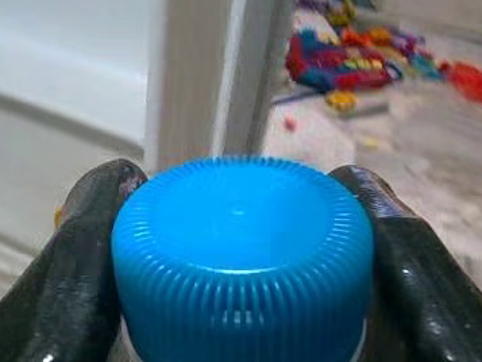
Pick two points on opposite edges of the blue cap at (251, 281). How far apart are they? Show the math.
Actual span ≈ 3.1 cm
Opposite edges: (116, 281), (370, 281)
Apparent span = 370 − 116 = 254 px
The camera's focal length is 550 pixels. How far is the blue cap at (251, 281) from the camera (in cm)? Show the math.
Depth = focal length × actual span / apparent span = 550 × 3.1 / 254 = 6.7 cm
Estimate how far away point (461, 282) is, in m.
0.064
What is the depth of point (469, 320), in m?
0.059
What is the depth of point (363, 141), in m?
1.522
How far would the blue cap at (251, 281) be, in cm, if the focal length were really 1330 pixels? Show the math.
Depth = focal length × actual span / apparent span = 1330 × 3.1 / 254 = 16.2 cm
